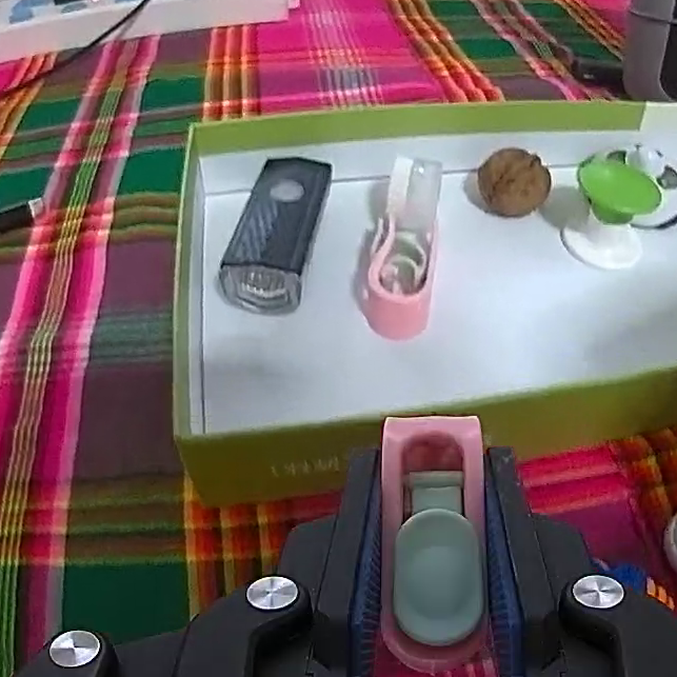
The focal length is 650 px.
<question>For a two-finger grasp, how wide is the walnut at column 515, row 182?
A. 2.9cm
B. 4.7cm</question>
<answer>A</answer>
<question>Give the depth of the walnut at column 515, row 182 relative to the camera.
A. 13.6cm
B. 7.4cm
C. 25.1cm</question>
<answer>C</answer>
